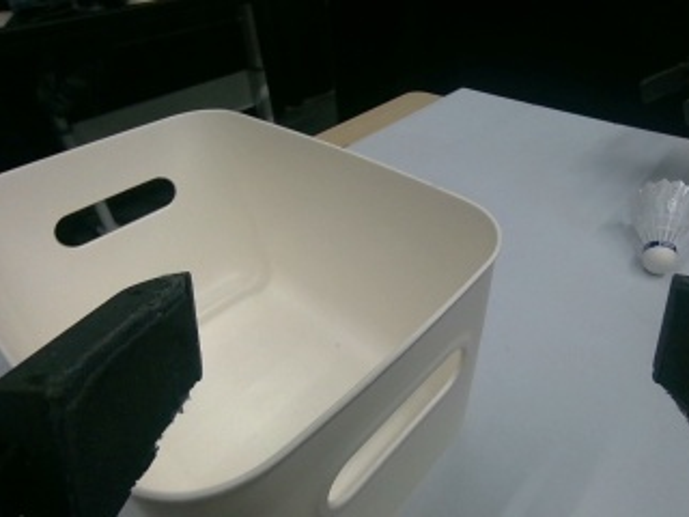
Question: The white feathered shuttlecock length, in centimeters? Digits only.
Answer: 8.0

Question: Distance of the white feathered shuttlecock from the lens, in centimeters? Digits only.
Answer: 40.6

